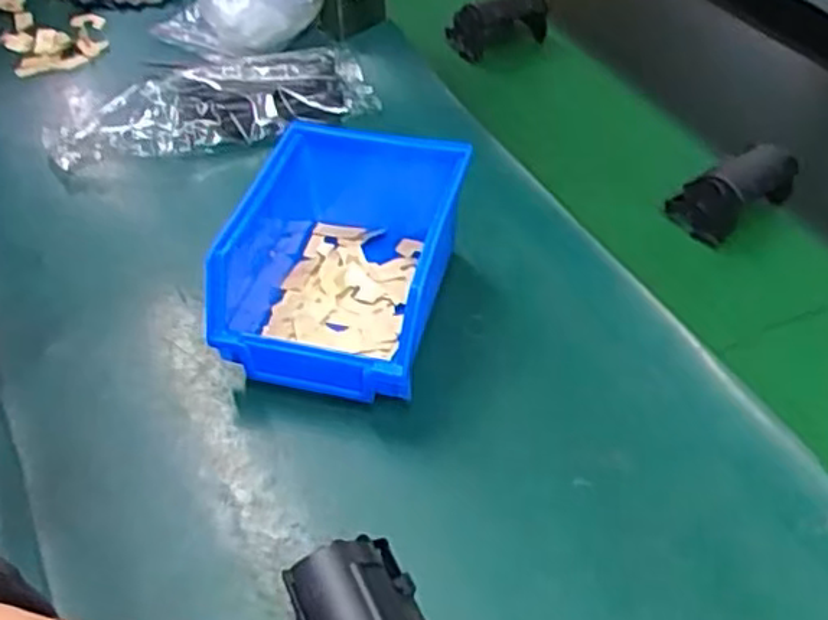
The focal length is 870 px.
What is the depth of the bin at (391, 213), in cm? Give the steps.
Edges: (354, 129), (302, 389)
Physical size ≈ 14.3 cm
Apparent size = √((354 - 302)² + (389 - 129)²) = 265 px
Depth = focal length · physical size / apparent size = 870 · 14.3 / 265 = 46.9 cm
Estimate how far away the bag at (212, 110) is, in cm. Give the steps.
Edges: (43, 135), (372, 86)
Physical size ≈ 23.4 cm
Apparent size = √((372 - 43)² + (135 - 86)²) = 333 px
Depth = focal length · physical size / apparent size = 870 · 23.4 / 333 = 61.1 cm
